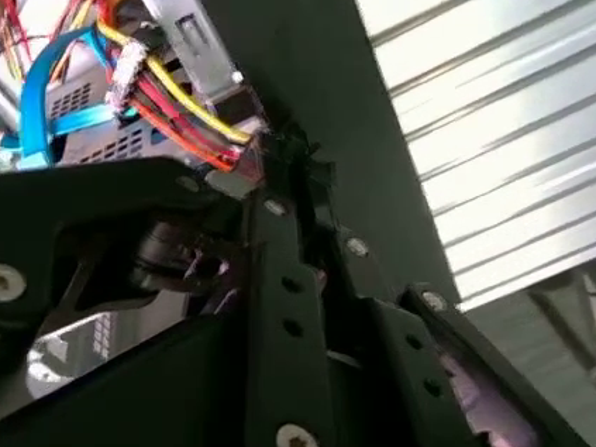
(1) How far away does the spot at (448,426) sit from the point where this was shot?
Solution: ~3.2 in.
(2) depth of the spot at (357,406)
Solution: ~3.4 in.
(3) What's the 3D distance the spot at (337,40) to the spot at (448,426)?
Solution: ~4.3 in.
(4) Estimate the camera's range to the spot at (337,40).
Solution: ~6.1 in.
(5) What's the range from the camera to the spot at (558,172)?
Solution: ~17.5 in.
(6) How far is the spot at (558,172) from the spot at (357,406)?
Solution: ~16.2 in.
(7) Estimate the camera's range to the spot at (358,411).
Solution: ~3.3 in.
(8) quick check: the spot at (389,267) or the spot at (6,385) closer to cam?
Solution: The spot at (6,385).
